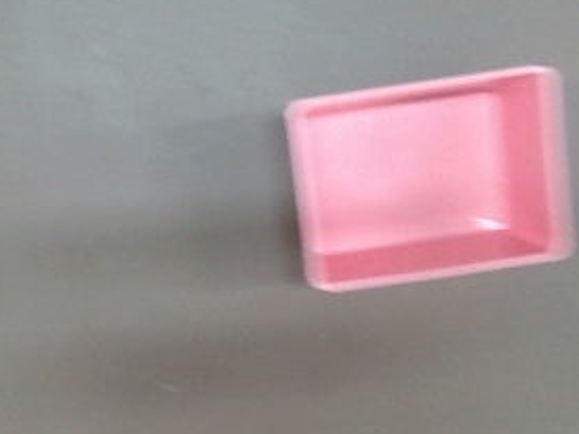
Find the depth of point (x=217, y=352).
0.539 metres.
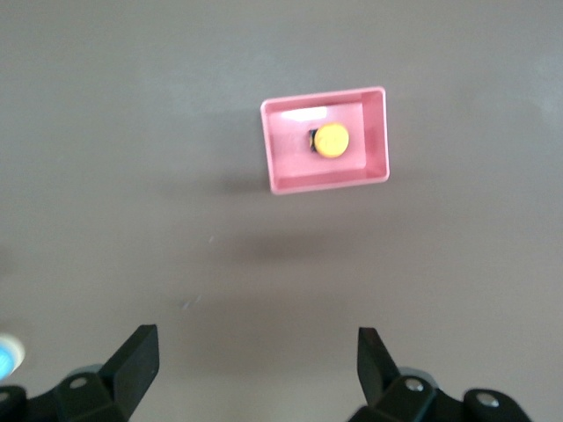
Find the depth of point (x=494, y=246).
0.512 metres.
